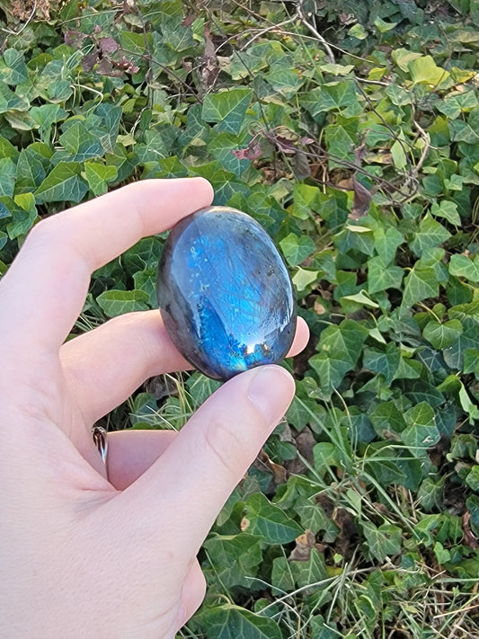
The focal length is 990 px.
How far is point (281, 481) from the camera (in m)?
0.380
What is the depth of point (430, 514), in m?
0.383
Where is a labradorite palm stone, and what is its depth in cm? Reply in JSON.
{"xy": [226, 293], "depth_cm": 28.7}
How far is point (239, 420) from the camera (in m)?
0.263
